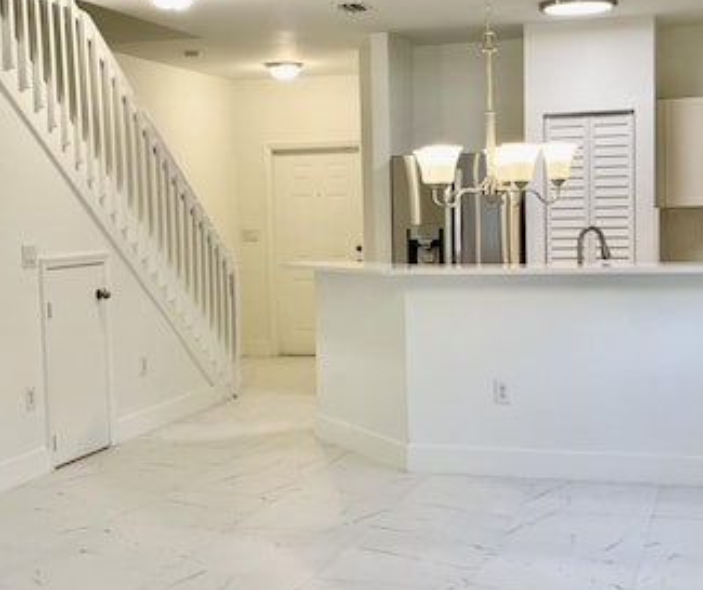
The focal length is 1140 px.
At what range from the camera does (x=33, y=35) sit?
6.05m

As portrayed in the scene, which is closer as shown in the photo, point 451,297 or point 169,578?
point 169,578

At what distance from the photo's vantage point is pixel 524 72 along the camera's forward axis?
7496 millimetres

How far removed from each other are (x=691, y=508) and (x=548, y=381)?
90 centimetres

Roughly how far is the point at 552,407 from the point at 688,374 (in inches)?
25.1

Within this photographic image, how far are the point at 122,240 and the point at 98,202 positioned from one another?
0.32 metres

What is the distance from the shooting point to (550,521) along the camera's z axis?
15.3 ft

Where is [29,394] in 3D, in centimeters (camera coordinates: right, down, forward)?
(-161, 50, 564)

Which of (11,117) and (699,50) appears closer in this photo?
(11,117)

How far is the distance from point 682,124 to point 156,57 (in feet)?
12.6

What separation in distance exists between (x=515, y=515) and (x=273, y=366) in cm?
499

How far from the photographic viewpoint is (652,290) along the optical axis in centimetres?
519

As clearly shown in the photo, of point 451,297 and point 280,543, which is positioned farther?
point 451,297

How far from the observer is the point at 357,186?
10.0 m

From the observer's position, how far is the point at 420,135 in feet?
26.8

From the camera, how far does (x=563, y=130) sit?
7.37m

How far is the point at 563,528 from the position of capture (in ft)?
15.0

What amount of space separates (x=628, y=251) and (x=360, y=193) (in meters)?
3.23

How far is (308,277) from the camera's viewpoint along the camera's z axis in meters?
10.2

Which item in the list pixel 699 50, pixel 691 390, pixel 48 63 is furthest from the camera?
pixel 699 50

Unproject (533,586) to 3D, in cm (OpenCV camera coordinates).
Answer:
(61, 99, 387)

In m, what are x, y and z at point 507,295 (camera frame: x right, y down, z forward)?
(0.74, 0.00, 5.40)

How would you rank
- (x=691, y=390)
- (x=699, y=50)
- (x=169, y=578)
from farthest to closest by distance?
(x=699, y=50) > (x=691, y=390) > (x=169, y=578)
